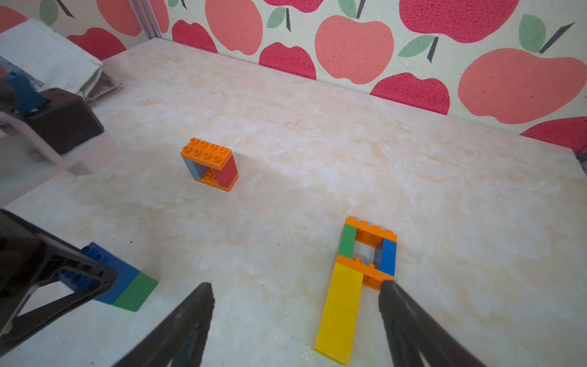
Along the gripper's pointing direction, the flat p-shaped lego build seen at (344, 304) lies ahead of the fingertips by 7.1 centimeters.
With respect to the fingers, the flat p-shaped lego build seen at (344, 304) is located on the right.
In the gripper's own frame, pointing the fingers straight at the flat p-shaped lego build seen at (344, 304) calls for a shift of 5.0 centimeters to the right and 11.5 centimeters down.
